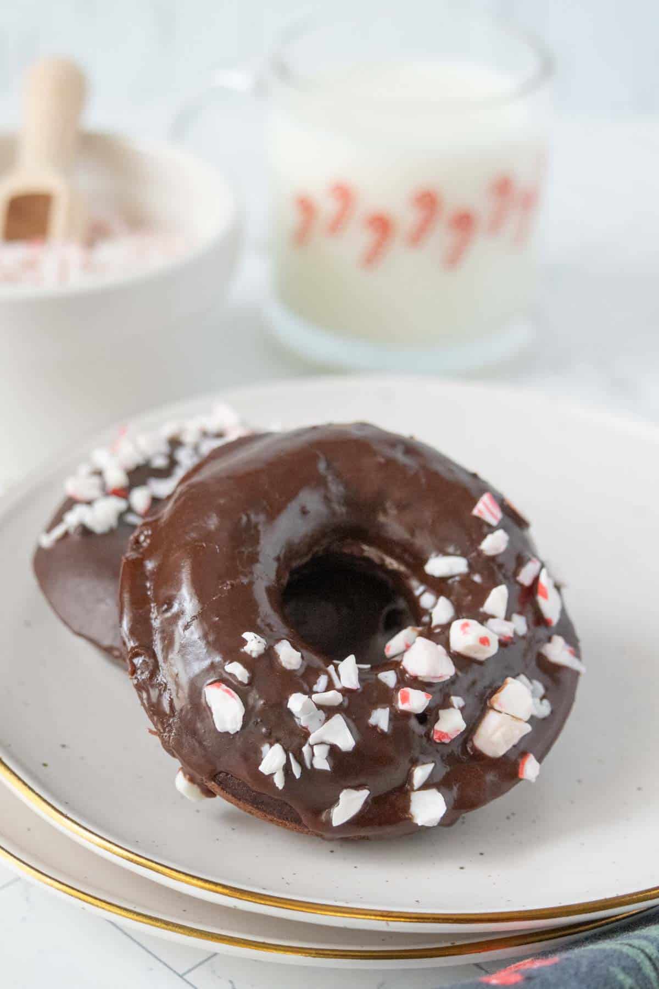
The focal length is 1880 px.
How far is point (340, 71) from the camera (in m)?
0.499
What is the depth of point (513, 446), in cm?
43.6
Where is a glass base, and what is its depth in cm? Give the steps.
Location: (392, 355)
Edge pixels: (278, 339), (521, 349)
Size in the image = sqrt((521 - 278)**2 + (349 - 339)**2) = 243 px
Actual size ~ 6.6 cm
Distance from the camera = focal length * actual size / size in the image = 1880 * 6.6 / 243 = 51.1 cm
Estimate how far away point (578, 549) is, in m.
0.409
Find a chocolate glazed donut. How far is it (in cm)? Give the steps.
Location: (346, 633)
Edge pixels: (128, 550), (563, 720)
Size in the image = sqrt((563 - 128)**2 + (720 - 550)**2) = 467 px
Actual size ~ 8.5 cm
Distance from the camera = focal length * actual size / size in the image = 1880 * 8.5 / 467 = 34.2 cm
